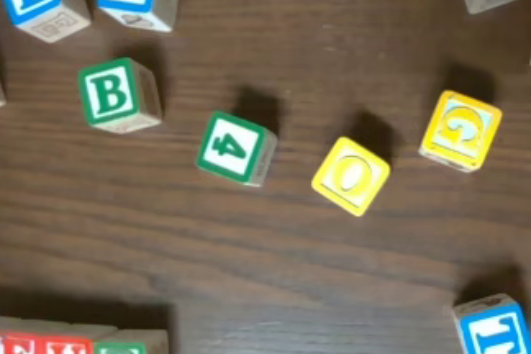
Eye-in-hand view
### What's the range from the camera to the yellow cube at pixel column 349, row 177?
10.3 in

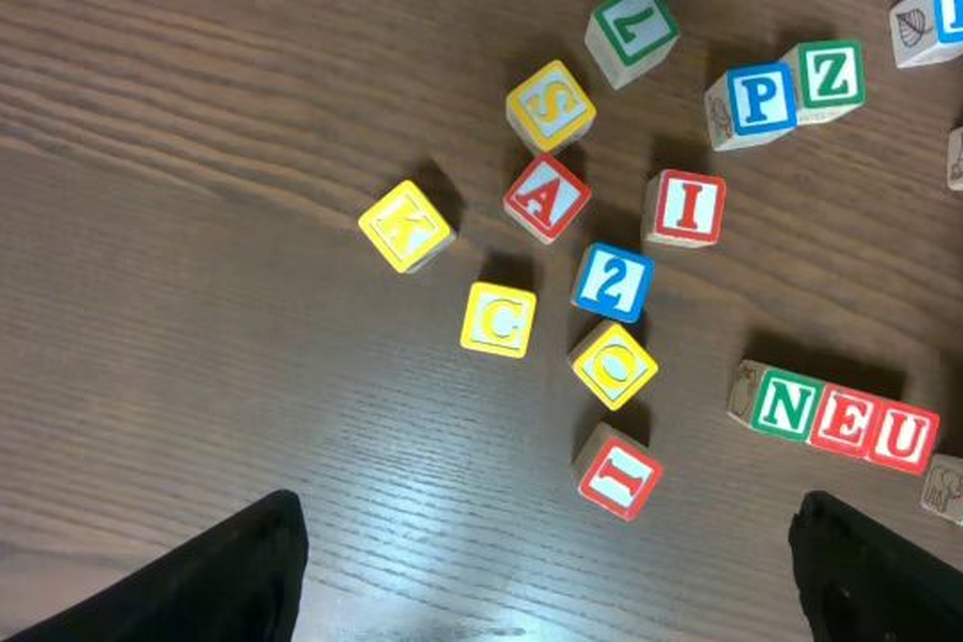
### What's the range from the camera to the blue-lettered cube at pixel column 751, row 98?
10.2 in

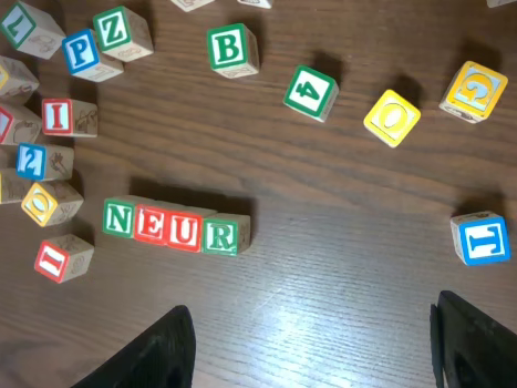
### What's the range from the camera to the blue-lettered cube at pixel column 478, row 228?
9.6 in

